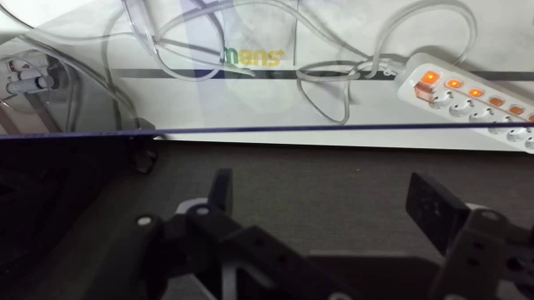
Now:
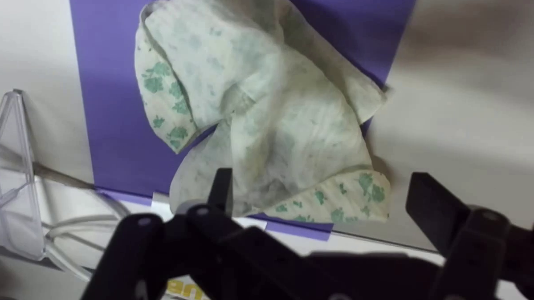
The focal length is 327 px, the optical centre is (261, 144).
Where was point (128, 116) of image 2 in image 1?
out of view
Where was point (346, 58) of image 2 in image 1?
out of view
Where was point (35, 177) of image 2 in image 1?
out of view
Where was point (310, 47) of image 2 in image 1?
out of view
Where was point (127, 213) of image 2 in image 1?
[203, 2]
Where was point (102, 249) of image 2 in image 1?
[192, 46]
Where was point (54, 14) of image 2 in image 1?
out of view
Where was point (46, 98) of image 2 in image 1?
out of view
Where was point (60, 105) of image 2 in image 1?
out of view
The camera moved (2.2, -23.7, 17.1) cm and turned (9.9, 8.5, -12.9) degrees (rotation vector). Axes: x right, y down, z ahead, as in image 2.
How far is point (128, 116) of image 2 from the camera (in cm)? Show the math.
Match in image 1: out of view, so can't triangulate
Depth ≈ 30.7 cm
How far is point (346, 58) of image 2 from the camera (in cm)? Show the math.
Match in image 1: out of view, so can't triangulate
Depth ≈ 26.0 cm
